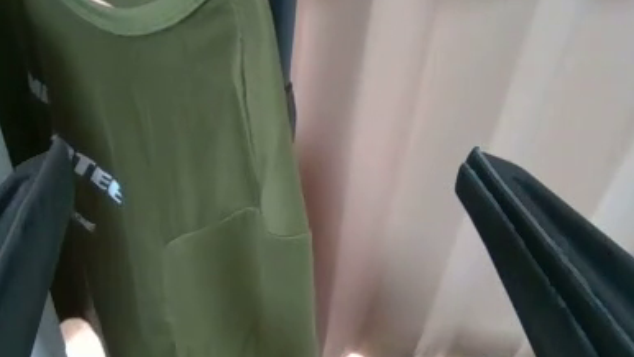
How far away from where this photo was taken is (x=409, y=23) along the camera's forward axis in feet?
2.09

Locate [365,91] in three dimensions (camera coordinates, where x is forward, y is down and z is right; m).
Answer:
(0.684, -0.107, 0.057)

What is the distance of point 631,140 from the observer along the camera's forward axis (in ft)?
2.68

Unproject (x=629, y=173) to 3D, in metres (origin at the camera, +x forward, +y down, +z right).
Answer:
(0.849, -0.006, 0.444)

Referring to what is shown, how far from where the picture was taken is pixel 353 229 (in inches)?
33.39

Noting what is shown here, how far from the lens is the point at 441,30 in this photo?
2.137ft

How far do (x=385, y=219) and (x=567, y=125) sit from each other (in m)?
0.27

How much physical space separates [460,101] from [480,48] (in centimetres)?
7.2

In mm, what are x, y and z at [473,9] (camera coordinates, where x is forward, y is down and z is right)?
(645, -191, 173)

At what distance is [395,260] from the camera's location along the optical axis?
0.92 metres

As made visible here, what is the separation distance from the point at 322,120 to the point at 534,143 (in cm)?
30.6

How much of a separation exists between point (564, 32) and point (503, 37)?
72mm

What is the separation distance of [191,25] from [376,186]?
1.950 feet

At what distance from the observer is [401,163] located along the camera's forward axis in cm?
77.6

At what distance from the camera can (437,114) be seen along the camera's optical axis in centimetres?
73.0

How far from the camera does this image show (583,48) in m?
0.71

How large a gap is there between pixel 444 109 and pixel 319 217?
23.4cm

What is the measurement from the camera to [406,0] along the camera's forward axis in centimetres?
61.9
